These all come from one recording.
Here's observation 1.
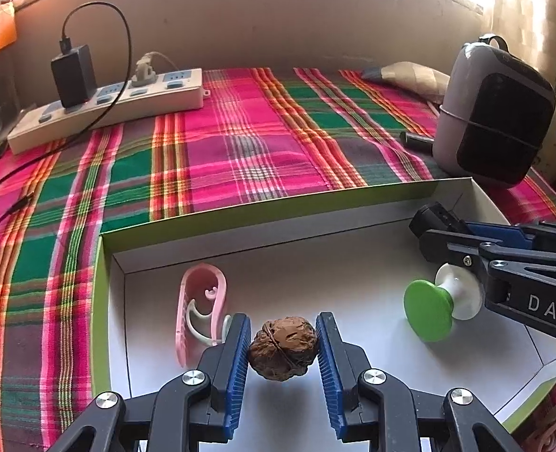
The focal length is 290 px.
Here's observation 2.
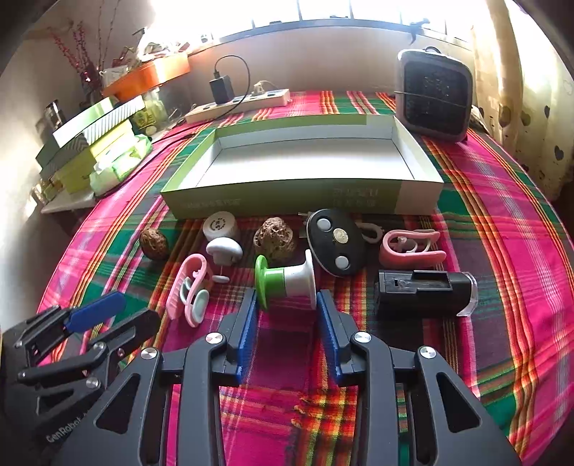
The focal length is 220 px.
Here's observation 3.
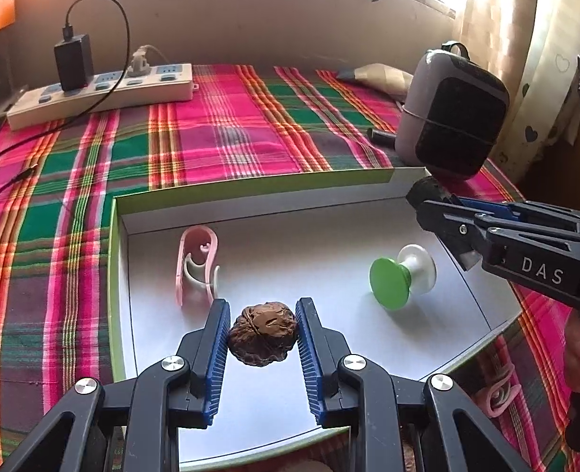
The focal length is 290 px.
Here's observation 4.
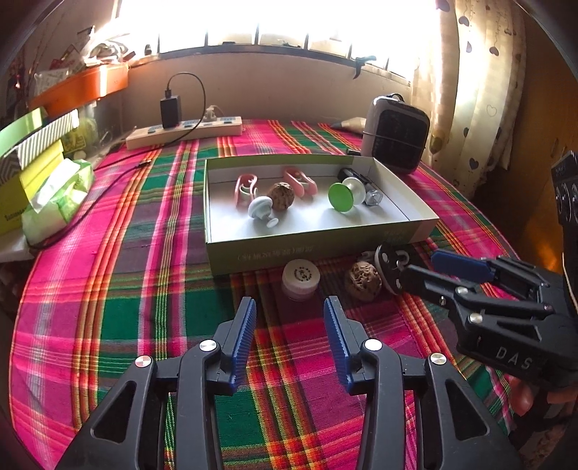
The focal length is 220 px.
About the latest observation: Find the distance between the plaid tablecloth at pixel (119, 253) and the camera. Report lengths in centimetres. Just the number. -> 16.9
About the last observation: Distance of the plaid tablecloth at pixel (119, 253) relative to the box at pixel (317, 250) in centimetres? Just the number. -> 18.6
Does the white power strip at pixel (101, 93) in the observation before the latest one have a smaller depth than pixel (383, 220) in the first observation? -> No
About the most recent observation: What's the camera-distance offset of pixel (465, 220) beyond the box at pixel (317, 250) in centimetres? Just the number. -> 11.6
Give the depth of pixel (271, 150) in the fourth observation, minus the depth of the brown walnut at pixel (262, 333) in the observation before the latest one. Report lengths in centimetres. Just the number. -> 25.5
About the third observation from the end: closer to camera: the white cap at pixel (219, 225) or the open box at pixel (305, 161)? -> white cap
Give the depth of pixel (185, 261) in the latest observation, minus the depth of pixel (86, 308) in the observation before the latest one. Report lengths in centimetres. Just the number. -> 3.8
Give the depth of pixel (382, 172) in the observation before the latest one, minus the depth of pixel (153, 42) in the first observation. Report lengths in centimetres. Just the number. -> -15.9
